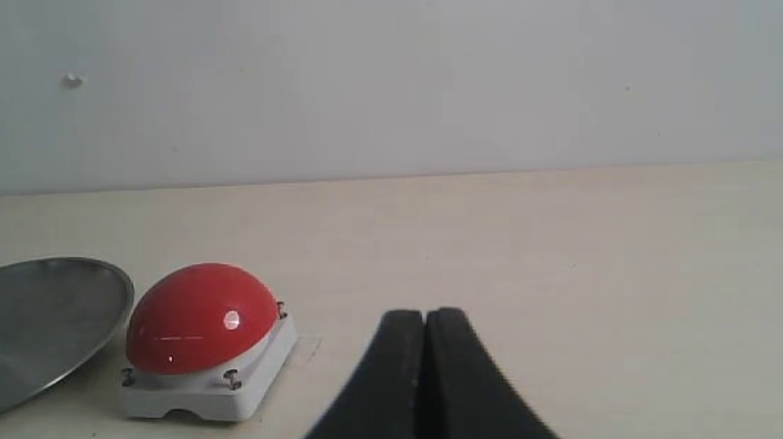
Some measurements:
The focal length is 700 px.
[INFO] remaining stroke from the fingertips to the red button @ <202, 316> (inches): 10.1
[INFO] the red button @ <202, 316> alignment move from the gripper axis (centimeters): left: 12.5, down: 15.3
